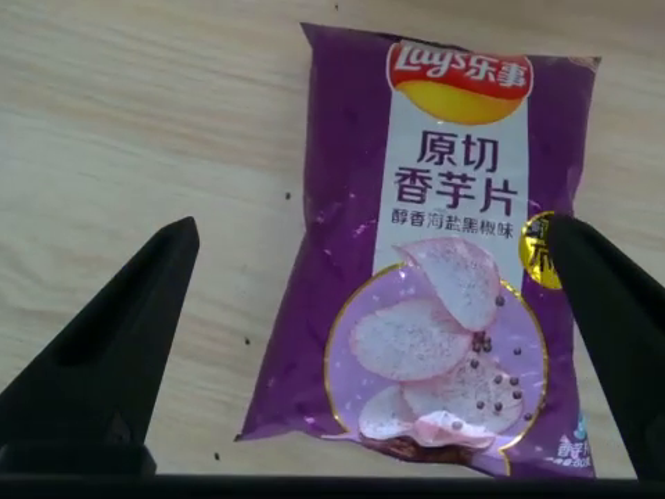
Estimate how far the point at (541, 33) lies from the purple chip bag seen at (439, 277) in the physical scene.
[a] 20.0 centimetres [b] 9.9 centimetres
a

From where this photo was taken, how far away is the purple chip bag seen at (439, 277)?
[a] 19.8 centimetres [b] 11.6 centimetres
a

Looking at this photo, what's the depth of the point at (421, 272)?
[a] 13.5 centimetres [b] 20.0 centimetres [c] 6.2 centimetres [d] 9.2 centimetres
b

